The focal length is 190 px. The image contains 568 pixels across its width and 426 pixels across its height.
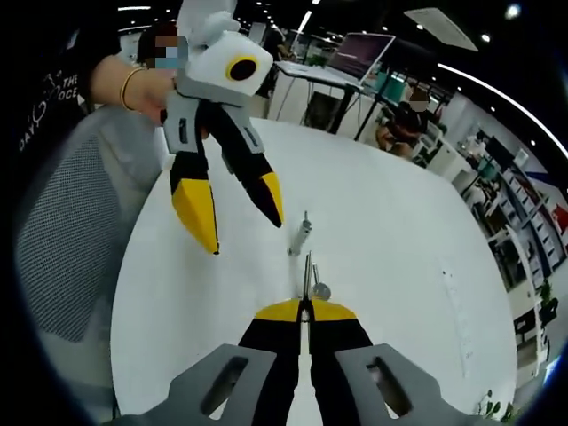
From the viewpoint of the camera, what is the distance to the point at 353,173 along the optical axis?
0.436 metres

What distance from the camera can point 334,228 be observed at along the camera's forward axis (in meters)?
0.302

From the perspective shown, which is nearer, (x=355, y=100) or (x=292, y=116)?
(x=355, y=100)

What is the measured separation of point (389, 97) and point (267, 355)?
1.894 meters

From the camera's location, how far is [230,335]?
6.45 inches

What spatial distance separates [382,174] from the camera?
19.19 inches

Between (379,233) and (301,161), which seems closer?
(379,233)

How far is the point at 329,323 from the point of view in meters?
0.079

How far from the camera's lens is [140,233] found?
19.5 centimetres

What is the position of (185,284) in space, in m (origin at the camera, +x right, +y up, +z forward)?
(-0.129, -0.078, 0.182)

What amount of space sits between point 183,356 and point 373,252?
0.309m

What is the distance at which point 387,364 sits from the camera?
0.043 meters

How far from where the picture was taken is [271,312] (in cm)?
9.0

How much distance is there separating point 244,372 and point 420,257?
0.389 m

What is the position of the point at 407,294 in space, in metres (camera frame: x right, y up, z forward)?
(0.188, -0.129, 0.256)

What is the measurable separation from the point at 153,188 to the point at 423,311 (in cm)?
50.7

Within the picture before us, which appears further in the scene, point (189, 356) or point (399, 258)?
point (399, 258)
